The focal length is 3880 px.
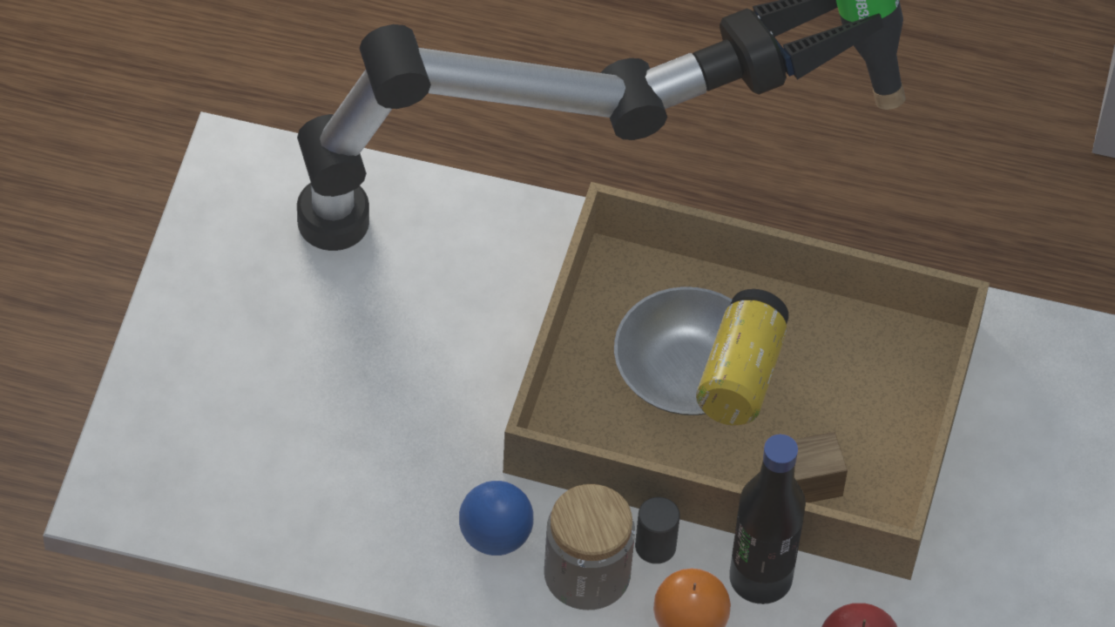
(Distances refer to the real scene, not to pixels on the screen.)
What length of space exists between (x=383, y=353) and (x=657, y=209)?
30.1 centimetres

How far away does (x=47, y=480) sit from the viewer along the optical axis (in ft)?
15.202

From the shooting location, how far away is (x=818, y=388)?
3758 mm

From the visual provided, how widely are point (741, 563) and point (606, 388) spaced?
25.9cm

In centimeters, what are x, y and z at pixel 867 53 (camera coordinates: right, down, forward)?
(30.4, -25.5, 380.7)

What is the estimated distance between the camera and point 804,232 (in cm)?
486.7

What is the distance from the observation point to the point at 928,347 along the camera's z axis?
3.789 meters

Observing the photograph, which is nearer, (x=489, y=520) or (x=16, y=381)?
(x=489, y=520)

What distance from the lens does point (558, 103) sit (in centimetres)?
371.8

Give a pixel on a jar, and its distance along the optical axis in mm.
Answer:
(589, 547), 3535 mm

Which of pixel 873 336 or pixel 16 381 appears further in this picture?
pixel 16 381

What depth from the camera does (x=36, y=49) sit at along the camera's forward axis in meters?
4.985

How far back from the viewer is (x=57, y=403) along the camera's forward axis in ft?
15.397

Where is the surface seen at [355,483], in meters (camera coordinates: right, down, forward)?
(-0.192, 0.162, 3.686)

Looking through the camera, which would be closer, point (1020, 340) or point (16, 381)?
point (1020, 340)

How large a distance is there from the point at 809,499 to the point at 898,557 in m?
0.112

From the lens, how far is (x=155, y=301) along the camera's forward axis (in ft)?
12.440

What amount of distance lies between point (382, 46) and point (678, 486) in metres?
0.497
